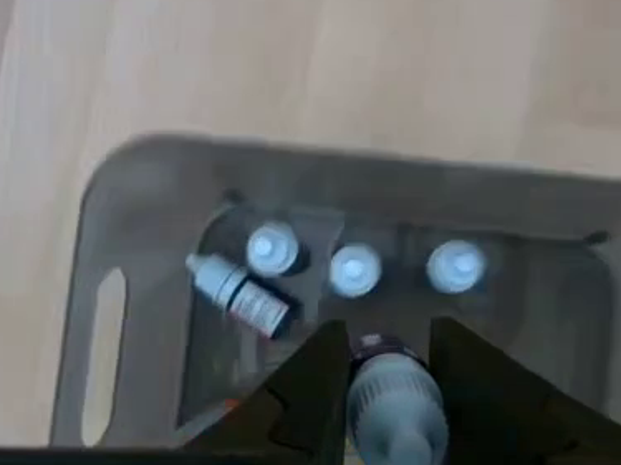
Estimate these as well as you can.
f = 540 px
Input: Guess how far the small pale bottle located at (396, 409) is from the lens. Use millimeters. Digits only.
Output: 78
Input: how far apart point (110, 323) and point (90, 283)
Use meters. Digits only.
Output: 0.020
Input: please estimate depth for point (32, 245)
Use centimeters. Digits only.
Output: 24.2
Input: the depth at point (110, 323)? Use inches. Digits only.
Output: 9.3
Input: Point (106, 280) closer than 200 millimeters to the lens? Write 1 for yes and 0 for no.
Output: 0
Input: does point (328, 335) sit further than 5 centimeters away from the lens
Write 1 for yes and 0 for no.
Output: 1
